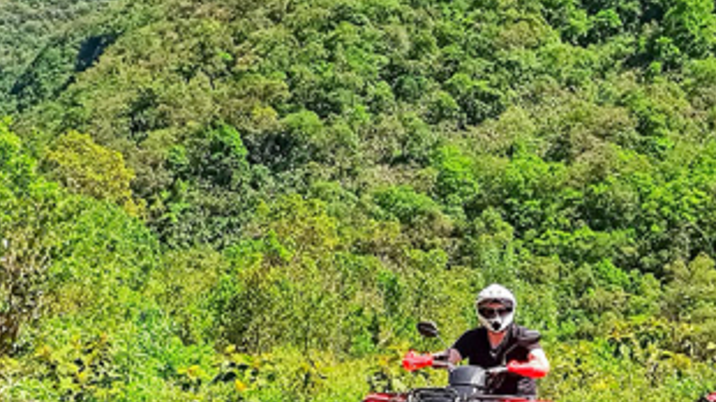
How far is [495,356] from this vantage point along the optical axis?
7314 millimetres

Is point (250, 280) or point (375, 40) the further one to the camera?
point (375, 40)

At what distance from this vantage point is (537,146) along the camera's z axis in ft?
233

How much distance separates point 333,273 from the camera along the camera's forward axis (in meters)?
27.2

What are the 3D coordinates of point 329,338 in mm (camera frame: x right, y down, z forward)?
(-519, 2637, 20884)

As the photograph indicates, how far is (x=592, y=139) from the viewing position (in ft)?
229

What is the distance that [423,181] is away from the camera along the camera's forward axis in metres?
64.9

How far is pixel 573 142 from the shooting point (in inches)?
2738

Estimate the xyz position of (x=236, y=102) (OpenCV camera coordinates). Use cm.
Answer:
(-777, -643, 7166)

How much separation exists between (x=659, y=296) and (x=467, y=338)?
42460 millimetres

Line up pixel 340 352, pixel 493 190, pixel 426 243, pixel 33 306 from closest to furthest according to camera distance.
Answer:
1. pixel 33 306
2. pixel 340 352
3. pixel 426 243
4. pixel 493 190

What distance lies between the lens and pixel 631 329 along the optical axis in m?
21.8

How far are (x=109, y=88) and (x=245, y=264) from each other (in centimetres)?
5715

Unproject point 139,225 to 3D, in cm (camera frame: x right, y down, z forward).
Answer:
(-850, 95, 4386)

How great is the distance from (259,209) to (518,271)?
1341 cm

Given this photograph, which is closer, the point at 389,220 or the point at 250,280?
the point at 250,280

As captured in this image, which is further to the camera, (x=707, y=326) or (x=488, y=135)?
(x=488, y=135)

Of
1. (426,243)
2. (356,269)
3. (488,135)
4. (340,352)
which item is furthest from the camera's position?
(488,135)

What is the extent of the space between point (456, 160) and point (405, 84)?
1495 cm

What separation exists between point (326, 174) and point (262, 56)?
51.4 feet

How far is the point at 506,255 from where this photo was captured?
1986 inches

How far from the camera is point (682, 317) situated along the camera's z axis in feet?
137

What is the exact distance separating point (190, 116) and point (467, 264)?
26.2 m
